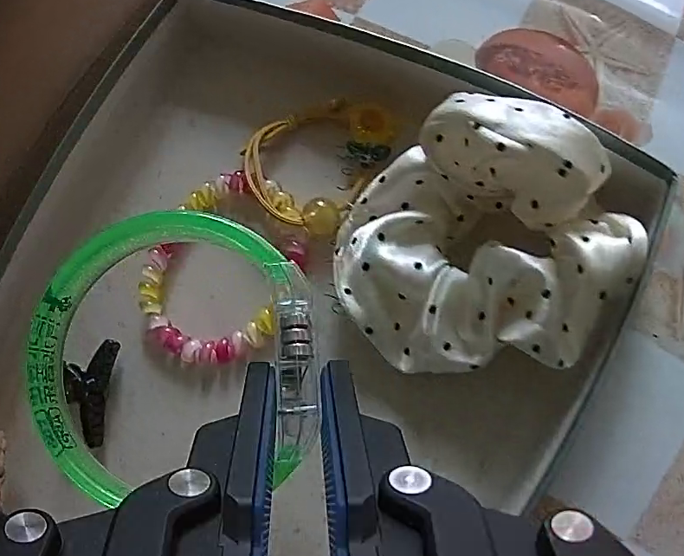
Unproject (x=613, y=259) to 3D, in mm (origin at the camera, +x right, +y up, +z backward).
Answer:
(75, 4, -134)

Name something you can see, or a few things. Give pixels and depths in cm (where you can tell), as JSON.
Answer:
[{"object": "green translucent bangle", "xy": [56, 355]}, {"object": "shallow beige box", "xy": [66, 190], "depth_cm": 20.1}, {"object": "white polka-dot scrunchie", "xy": [490, 261], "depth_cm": 15.0}, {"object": "yellow cord bracelet", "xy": [307, 165]}]

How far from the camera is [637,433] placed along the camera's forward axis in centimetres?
16.2

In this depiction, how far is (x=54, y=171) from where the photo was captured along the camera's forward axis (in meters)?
0.194

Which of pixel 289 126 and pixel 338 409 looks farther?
pixel 289 126

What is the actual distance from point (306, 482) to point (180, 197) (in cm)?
12.3

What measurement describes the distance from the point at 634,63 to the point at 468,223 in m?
0.110

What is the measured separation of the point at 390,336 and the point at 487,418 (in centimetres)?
4.5

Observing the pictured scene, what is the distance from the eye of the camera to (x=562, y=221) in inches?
5.70

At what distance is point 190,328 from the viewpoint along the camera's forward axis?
0.197 m

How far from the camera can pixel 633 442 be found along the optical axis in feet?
0.531

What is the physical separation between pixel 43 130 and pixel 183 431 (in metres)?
0.357

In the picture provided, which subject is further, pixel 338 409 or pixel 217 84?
pixel 217 84

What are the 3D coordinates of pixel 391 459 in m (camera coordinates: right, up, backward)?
(0.009, -0.032, -0.091)

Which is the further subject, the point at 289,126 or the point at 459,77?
the point at 289,126

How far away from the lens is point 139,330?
201 millimetres

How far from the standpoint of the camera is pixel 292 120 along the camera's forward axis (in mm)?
200

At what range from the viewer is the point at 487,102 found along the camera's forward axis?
0.146m
